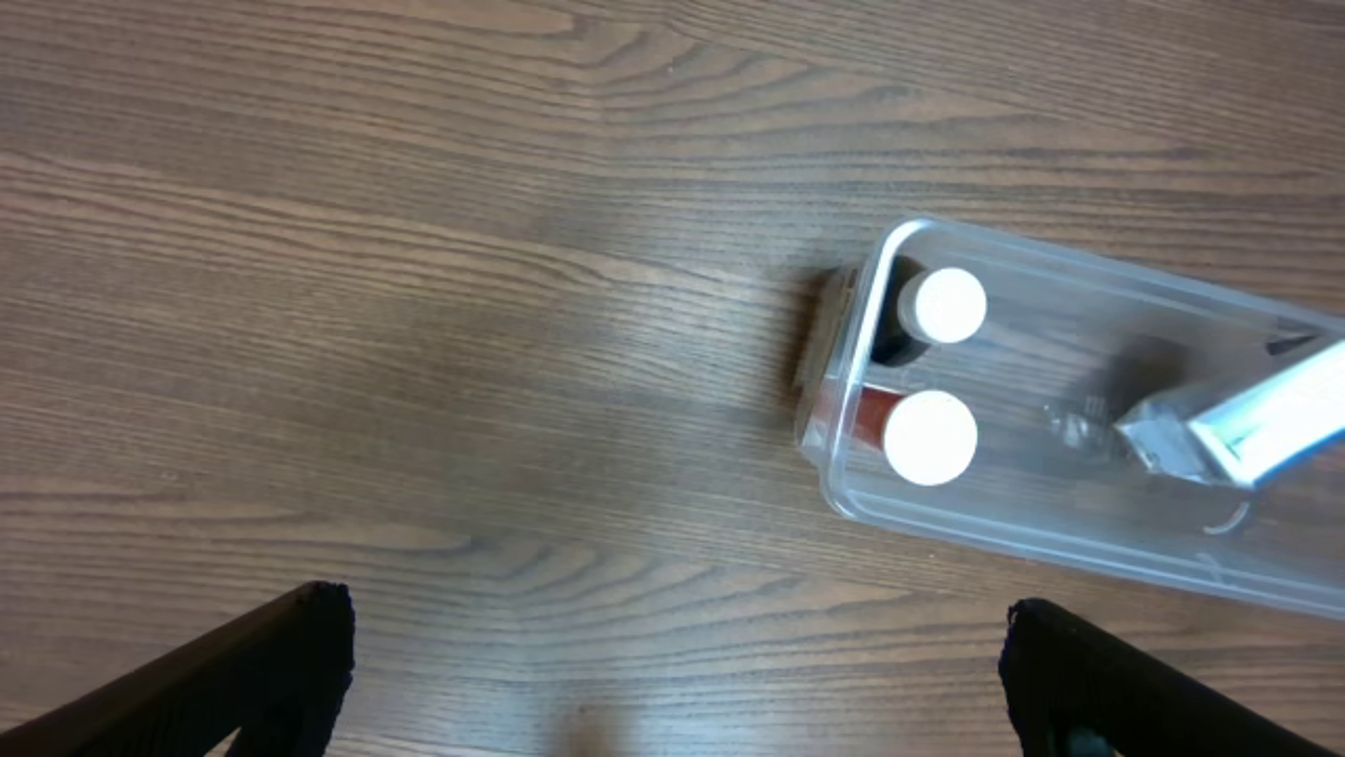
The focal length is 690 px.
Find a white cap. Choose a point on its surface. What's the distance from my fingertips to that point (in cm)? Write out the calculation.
Where the fingertips would meet: at (668, 622), depth ≈ 9.5 cm
White cap: at (932, 421), depth ≈ 24.6 cm
Forward = object depth − fingertip depth = 24.6 − 9.5 = 15.1 cm
Right of the fingertips ≈ 9.4 cm
Down from the fingertips ≈ -1.9 cm
Distance = √(forward² + right² + down²) = √(15.1² + 9.4² + (-1.9)²) = 17.9 cm
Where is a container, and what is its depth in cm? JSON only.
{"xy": [1104, 333], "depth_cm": 39.9}
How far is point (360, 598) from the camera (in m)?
0.367
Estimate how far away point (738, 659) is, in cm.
39.0
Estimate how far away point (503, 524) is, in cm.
37.2
